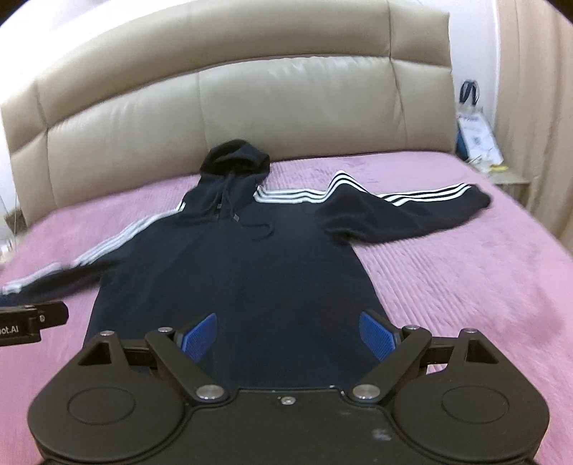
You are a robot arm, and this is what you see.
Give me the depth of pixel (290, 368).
approximately 314 mm

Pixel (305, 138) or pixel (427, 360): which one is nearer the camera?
pixel (427, 360)

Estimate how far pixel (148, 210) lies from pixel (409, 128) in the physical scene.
approximately 923 mm

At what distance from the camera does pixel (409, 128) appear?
approximately 835 mm

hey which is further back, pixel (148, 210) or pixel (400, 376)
pixel (148, 210)

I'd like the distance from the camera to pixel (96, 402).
approximately 43 mm

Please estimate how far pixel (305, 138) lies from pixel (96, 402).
approximately 862 mm

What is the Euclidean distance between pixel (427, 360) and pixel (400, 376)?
approximately 27 mm

